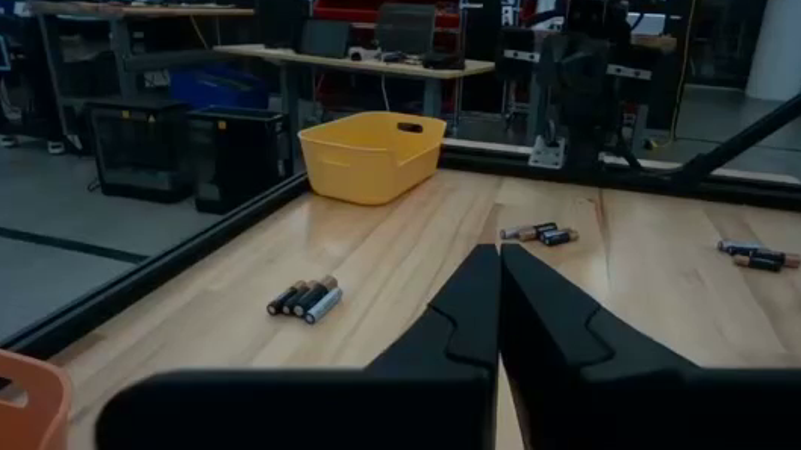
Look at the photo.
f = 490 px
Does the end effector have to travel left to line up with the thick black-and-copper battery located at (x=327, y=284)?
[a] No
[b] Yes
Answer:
b
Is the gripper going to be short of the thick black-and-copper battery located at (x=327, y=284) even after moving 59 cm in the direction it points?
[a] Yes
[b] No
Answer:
b
